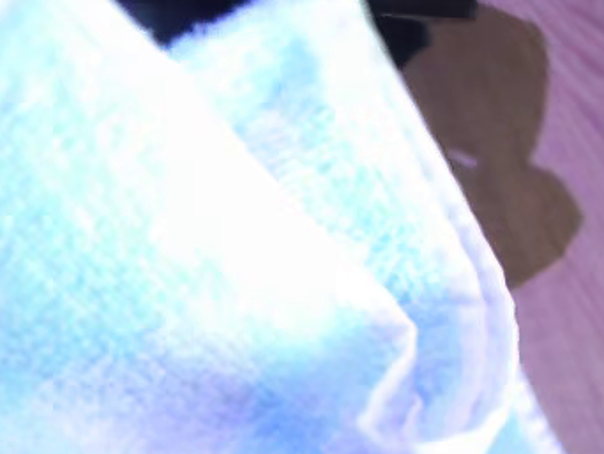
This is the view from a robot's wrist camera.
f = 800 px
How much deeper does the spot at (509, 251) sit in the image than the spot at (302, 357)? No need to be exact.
9cm
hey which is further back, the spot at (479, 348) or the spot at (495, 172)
the spot at (495, 172)
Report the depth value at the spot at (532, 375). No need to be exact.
20cm
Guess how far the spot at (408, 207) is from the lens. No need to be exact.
15cm
